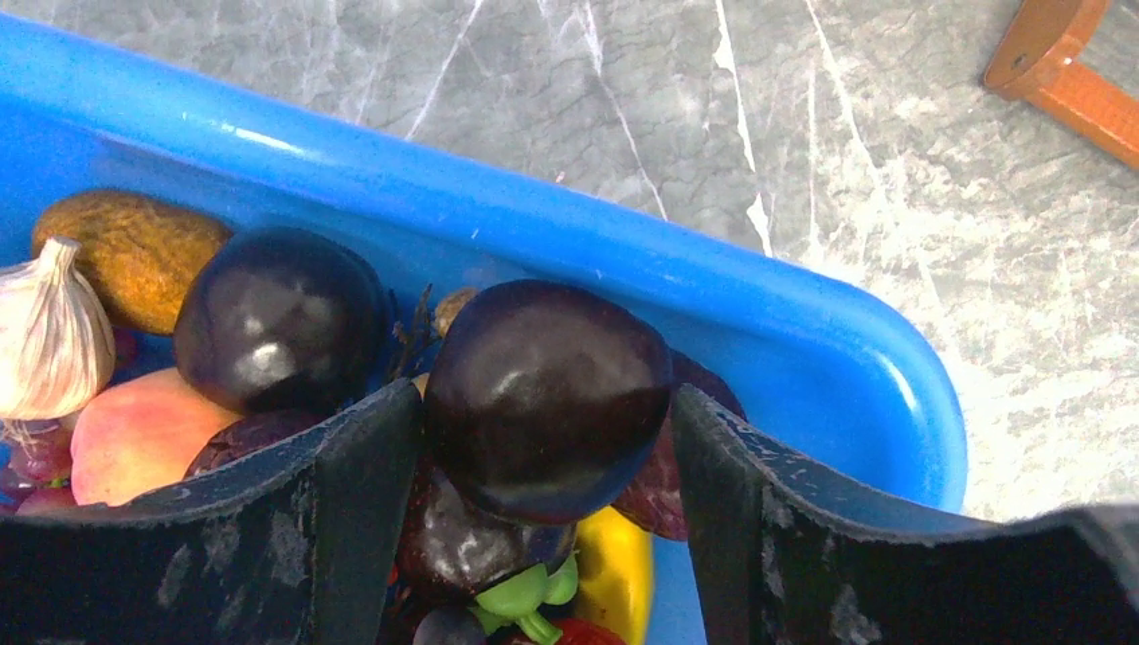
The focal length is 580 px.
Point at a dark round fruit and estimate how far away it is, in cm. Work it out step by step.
Pixel: (547, 397)
Endpoints: (498, 513), (589, 292)
Apparent size = √((589 − 498)² + (513 − 292)²) = 239 px
Physical size ≈ 5.5 cm
Distance = focal length × physical size ÷ apparent size = 580 × 5.5 ÷ 239 = 13.3 cm
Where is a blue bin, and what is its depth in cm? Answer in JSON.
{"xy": [116, 121], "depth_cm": 11.6}
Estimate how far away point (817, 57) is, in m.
0.259
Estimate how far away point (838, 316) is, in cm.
12.8
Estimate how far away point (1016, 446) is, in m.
0.265
